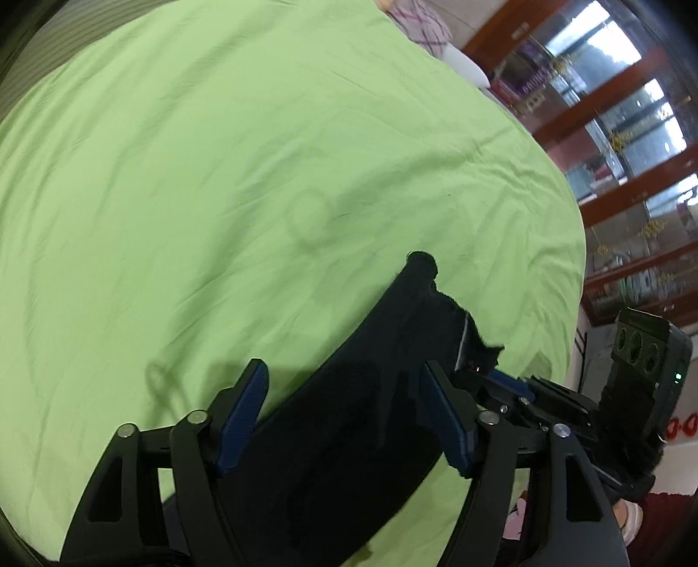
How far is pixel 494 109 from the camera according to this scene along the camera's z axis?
1.120 feet

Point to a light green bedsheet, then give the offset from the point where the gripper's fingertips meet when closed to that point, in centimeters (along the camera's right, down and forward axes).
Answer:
(217, 174), offset (-8.9, -11.8, 2.9)

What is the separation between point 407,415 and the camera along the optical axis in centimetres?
16.2

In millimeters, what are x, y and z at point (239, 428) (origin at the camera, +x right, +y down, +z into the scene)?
(-36, 46, 78)

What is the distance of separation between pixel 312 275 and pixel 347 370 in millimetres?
62

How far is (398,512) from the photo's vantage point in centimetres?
15.1

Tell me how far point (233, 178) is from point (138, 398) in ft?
0.51

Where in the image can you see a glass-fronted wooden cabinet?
[632, 144]

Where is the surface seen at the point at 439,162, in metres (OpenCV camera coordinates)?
(0.092, -0.129, 0.234)

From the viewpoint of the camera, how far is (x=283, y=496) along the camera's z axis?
124 mm

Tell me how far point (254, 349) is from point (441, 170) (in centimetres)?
22.8

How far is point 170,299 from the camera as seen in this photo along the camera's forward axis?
5.34 inches

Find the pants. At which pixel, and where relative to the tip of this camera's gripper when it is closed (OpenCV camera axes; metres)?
[349, 428], offset (0.002, 0.046, 0.017)

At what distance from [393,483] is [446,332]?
0.12m

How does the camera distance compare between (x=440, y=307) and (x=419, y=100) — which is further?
(x=419, y=100)

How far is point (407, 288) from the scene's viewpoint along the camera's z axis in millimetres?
181

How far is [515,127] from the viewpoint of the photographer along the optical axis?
0.35 meters

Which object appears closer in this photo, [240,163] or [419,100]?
[240,163]

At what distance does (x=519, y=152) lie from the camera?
1.048ft

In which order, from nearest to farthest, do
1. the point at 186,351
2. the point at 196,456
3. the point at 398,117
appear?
the point at 196,456 < the point at 186,351 < the point at 398,117
